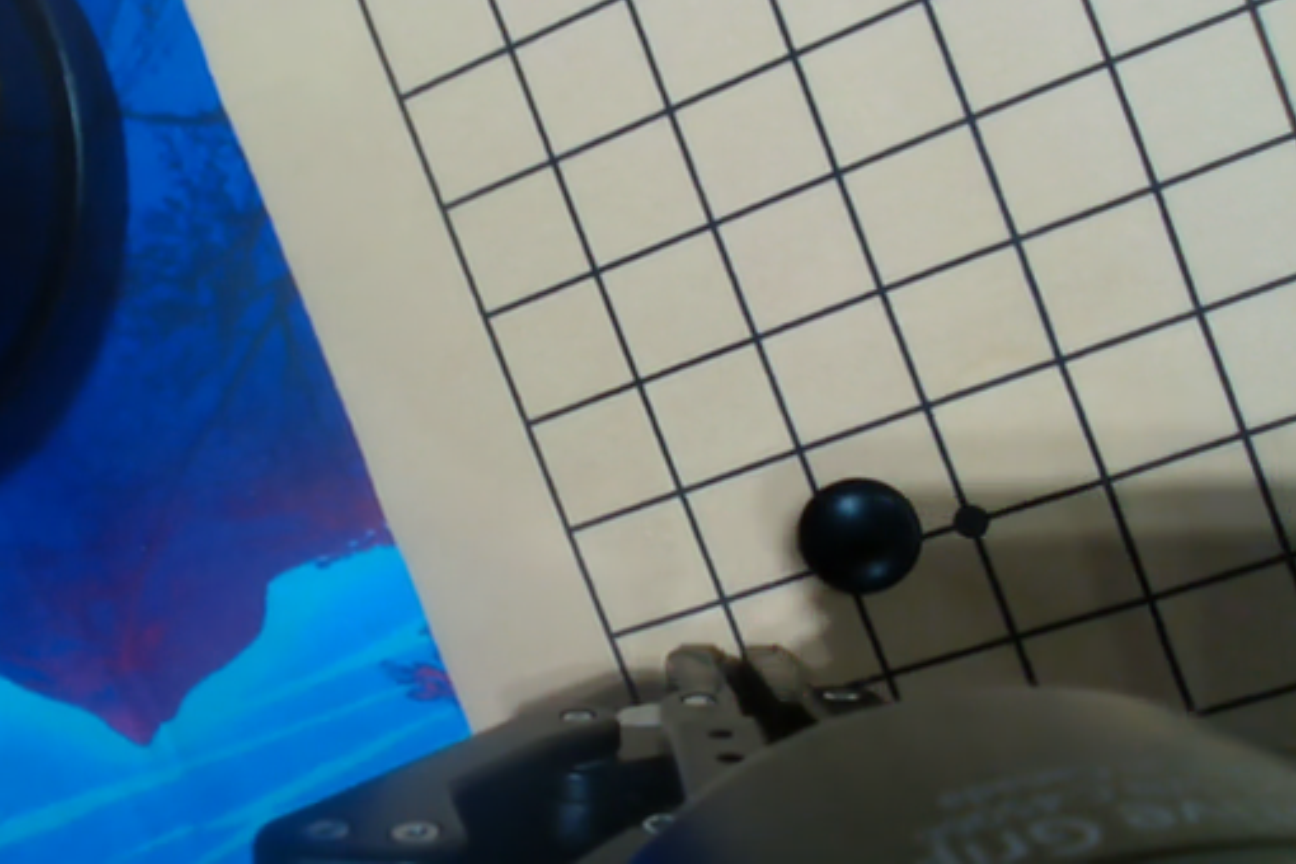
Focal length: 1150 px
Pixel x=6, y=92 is 1.2 inches above the table.
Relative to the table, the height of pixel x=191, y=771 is 0.0 inches.
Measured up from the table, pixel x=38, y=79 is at 0.8 inches.
